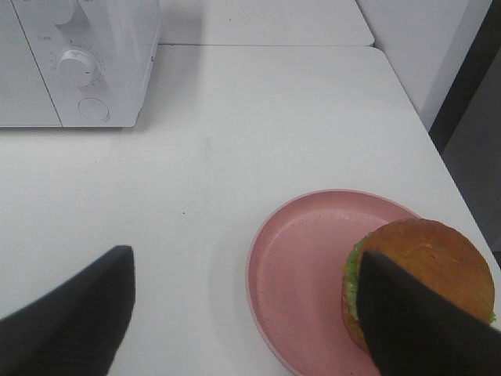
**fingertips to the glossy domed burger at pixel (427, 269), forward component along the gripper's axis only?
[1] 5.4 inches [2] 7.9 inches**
1

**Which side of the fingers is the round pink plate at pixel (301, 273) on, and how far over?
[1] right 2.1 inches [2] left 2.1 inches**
1

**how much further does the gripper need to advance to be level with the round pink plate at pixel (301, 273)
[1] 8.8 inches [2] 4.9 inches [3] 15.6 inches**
1

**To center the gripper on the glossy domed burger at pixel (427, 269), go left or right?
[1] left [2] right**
2

